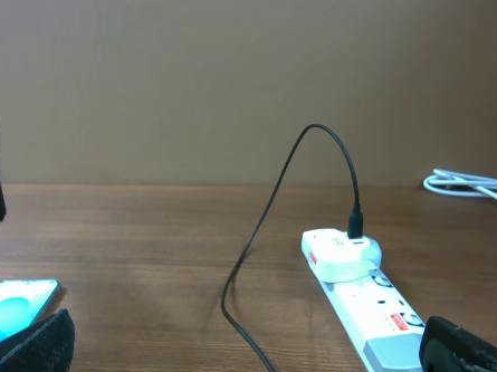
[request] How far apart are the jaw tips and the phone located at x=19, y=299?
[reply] That's about 359 millimetres.
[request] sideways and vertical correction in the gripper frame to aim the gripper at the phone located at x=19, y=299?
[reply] The gripper should go 232 millimetres to the left and 171 millimetres down.
